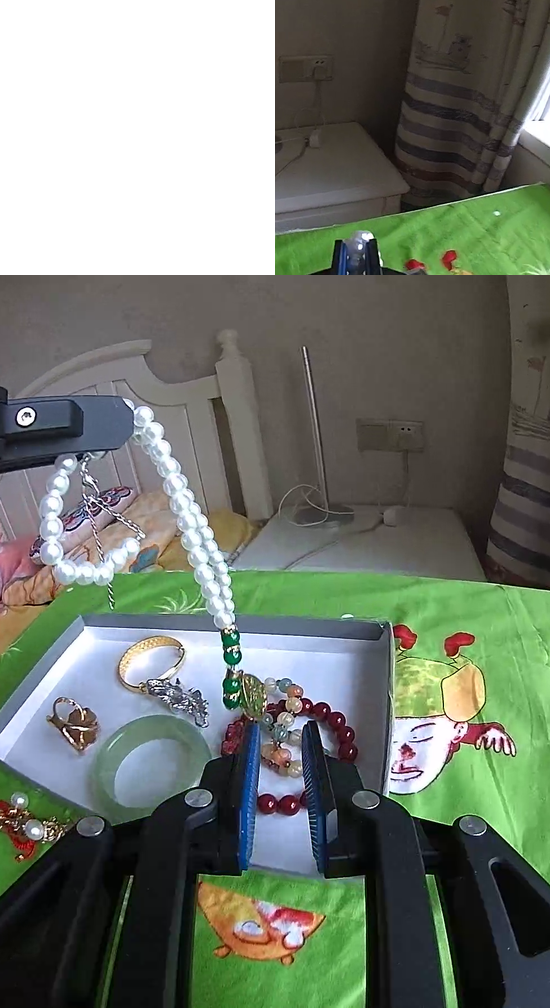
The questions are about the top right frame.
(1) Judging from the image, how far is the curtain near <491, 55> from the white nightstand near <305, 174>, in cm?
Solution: They're about 55.3 cm apart.
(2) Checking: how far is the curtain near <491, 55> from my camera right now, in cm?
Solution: Maybe 69.6 cm.
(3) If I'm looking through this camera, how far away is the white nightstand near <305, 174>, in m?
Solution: Somewhere near 0.695 m.
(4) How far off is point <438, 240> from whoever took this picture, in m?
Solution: 0.368 m or so.
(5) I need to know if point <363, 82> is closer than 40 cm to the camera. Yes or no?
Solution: no
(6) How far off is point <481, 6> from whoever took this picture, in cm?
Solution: I'd estimate 67.2 cm.
